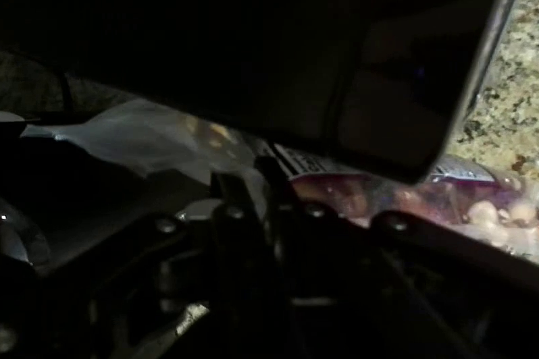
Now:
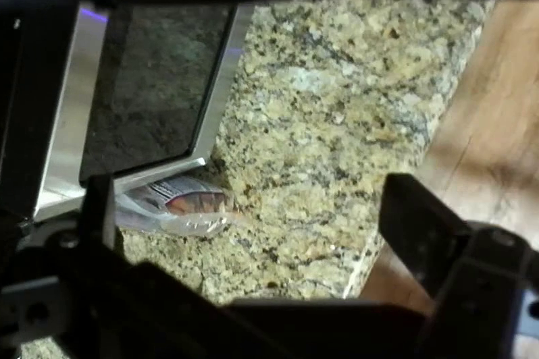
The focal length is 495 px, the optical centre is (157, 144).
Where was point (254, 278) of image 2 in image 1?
hidden
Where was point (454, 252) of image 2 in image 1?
on the gripper
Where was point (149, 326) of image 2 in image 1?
on the gripper
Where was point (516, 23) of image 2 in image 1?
out of view
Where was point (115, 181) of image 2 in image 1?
[459, 127]
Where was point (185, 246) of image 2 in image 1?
hidden
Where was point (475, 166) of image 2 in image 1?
out of view
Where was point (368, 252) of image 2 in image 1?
out of view
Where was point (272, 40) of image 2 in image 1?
out of view
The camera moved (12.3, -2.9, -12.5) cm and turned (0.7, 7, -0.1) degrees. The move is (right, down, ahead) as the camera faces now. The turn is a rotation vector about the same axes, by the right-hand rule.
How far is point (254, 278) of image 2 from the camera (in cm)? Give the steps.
Same point in image 1: hidden, so can't triangulate
Estimated depth: about 52.1 cm
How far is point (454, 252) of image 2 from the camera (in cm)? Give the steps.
Same point in image 1: it moves with the camera, so can't triangulate
Estimated depth: about 12.5 cm
